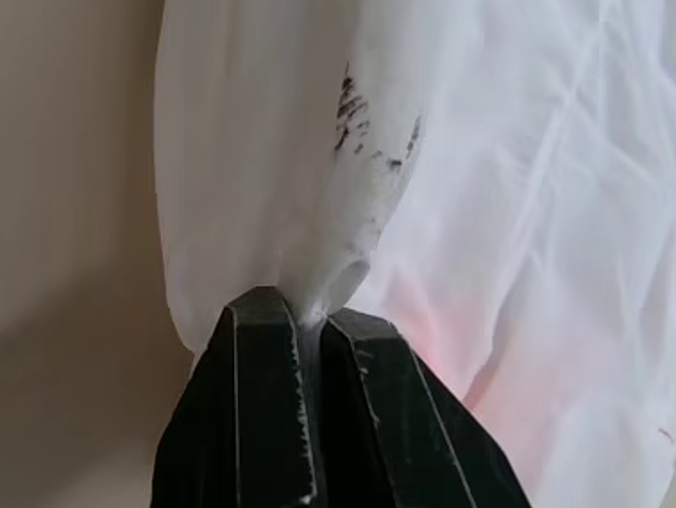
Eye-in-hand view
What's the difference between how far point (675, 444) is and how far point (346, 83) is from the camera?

21.7 centimetres

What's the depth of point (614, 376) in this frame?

25.1 centimetres

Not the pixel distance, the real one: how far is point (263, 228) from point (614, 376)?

19.4 centimetres

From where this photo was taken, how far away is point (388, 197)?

8.5 centimetres

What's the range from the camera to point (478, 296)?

18.2 centimetres

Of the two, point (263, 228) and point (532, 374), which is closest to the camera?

point (263, 228)

